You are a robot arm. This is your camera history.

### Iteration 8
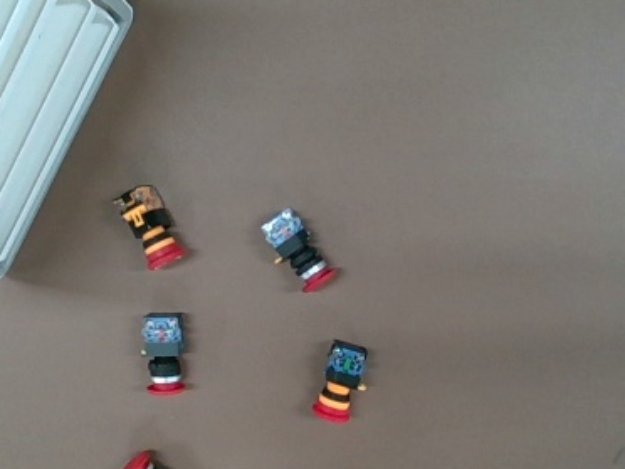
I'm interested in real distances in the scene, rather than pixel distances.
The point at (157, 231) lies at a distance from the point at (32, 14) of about 22 centimeters.

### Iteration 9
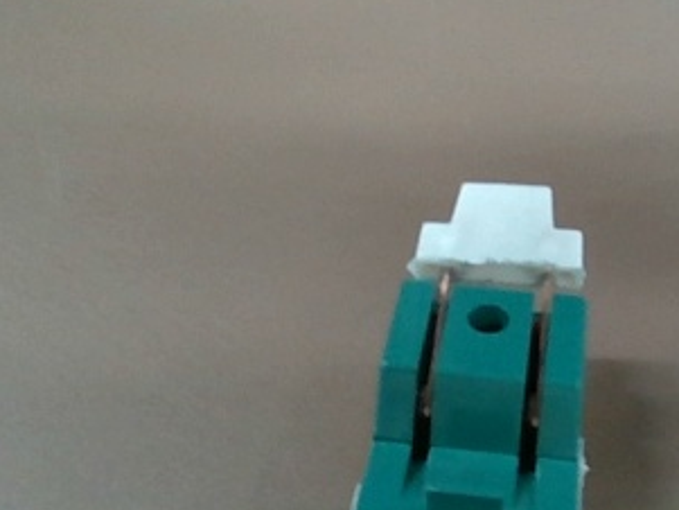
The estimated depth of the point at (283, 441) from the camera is 22 centimeters.

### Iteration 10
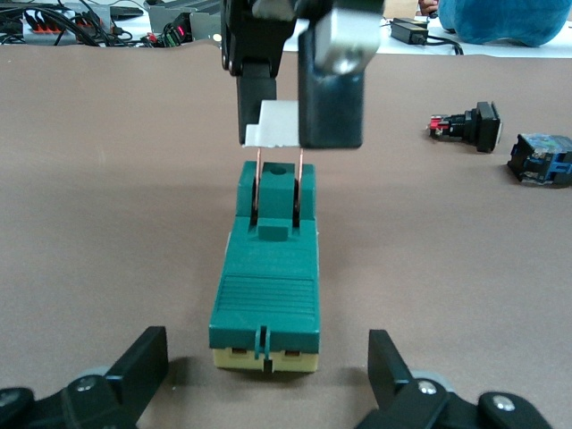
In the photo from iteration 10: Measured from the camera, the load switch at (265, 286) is 15 centimeters away.
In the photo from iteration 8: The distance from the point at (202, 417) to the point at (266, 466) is 8 centimeters.
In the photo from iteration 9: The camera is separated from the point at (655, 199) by 28 centimeters.
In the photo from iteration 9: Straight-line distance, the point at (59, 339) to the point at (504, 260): 13 centimeters.
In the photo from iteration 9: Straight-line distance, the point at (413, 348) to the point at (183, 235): 13 centimeters.
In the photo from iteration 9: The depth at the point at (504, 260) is 19 centimeters.
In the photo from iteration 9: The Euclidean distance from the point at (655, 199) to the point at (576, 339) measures 13 centimeters.
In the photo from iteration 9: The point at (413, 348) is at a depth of 18 centimeters.
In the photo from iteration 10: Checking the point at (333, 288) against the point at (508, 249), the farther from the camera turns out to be the point at (508, 249).
